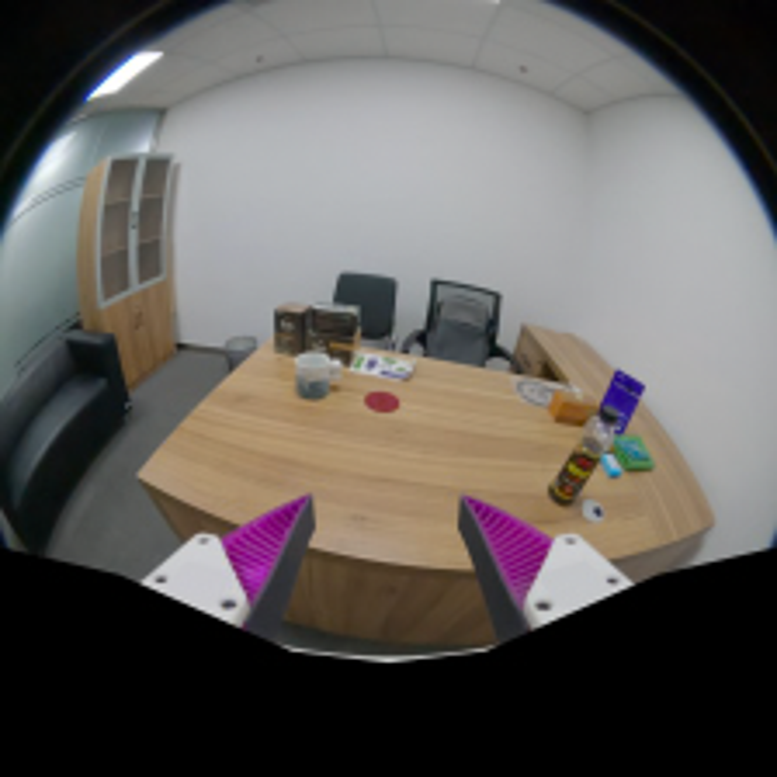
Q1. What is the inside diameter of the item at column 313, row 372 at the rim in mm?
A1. 82

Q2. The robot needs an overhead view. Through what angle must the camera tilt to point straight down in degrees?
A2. 59

